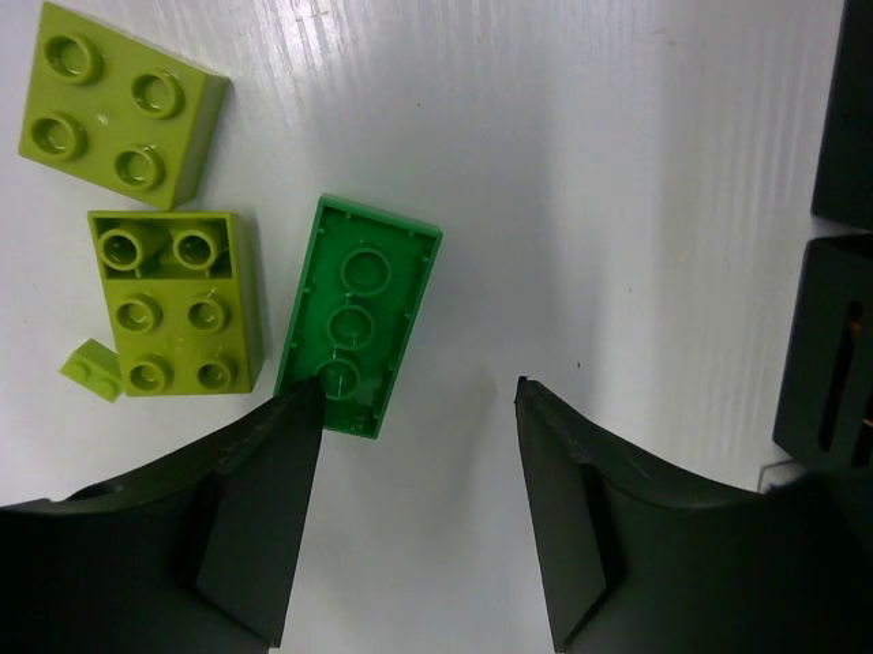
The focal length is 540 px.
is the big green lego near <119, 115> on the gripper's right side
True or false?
False.
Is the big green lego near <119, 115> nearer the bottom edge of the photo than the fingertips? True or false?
False.
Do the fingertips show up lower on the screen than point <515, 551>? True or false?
False.
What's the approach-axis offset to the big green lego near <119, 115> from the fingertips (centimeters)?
2.5 cm.
